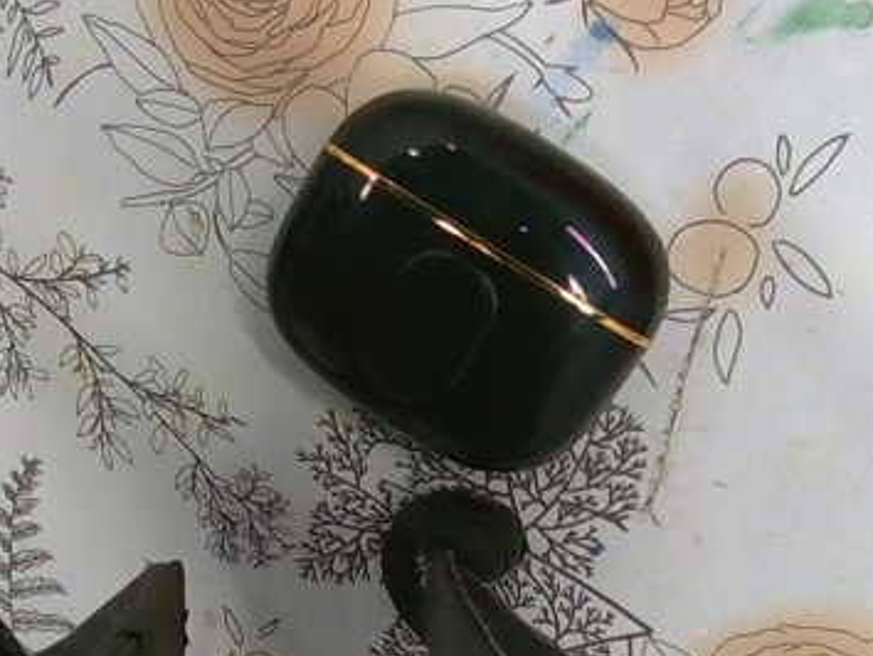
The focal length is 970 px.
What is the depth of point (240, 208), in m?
0.158
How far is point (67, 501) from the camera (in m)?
0.178
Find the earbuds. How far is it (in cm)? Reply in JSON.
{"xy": [450, 526], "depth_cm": 15.5}
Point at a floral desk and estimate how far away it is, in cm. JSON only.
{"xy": [856, 131], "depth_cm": 13.4}
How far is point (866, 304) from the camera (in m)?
0.138
